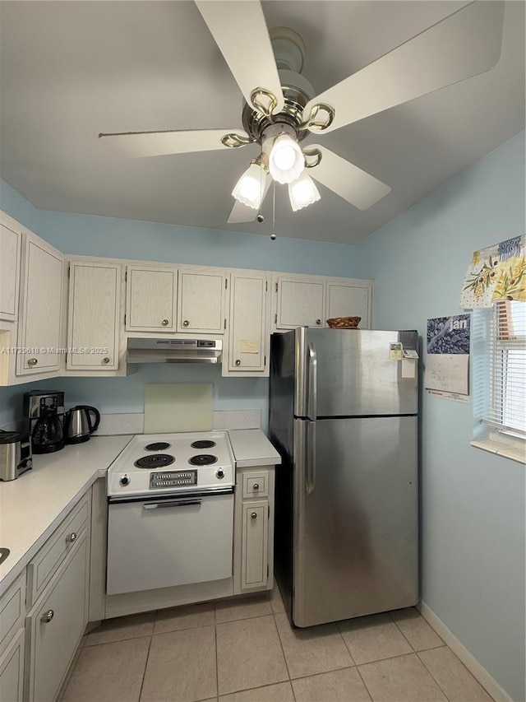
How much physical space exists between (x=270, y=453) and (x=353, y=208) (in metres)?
1.74

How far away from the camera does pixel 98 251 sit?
2.21 m

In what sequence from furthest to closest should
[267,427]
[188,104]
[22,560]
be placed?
[267,427] → [188,104] → [22,560]

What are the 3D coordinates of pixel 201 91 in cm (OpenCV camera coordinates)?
(-24, -100, 114)

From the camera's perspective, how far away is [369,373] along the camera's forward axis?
1733 millimetres

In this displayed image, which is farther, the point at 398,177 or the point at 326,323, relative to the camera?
the point at 326,323

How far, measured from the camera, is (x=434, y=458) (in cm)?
175

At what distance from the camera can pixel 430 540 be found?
1761mm

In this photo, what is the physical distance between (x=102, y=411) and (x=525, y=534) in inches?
99.9

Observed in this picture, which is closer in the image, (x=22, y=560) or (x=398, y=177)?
(x=22, y=560)

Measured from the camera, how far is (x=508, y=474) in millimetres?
1335

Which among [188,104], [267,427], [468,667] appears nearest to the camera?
[188,104]

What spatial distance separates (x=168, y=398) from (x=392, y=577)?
6.17ft

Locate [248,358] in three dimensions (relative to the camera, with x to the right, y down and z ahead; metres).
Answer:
(-0.10, 0.05, 2.14)

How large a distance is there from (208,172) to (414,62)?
1.20 m

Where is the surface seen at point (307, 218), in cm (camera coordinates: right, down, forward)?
(33, -98, 219)

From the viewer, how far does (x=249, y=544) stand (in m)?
1.79

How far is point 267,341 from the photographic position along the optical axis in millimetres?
2158

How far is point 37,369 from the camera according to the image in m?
1.59

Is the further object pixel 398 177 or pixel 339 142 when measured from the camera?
pixel 398 177

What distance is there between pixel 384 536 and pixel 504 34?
2245mm

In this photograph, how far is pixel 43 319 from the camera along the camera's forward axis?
1649 mm

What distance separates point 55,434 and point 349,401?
6.07 feet
